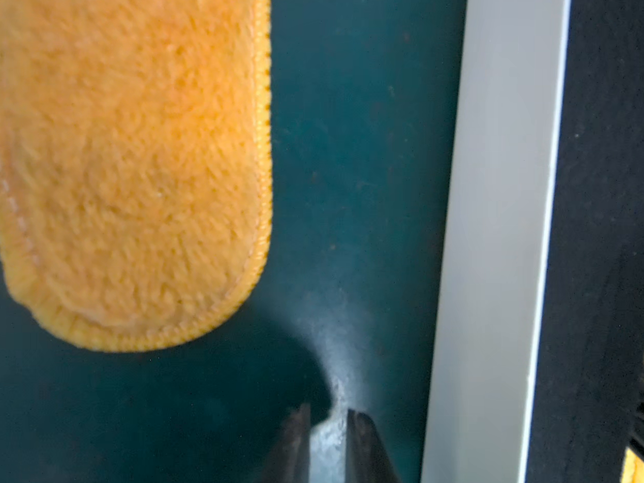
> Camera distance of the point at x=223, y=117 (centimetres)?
8.3 cm
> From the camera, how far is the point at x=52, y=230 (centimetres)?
7.4 cm
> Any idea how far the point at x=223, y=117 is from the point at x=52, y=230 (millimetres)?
43 mm
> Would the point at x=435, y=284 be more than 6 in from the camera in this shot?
no
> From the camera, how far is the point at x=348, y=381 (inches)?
4.1 in
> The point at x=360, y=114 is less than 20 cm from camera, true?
yes
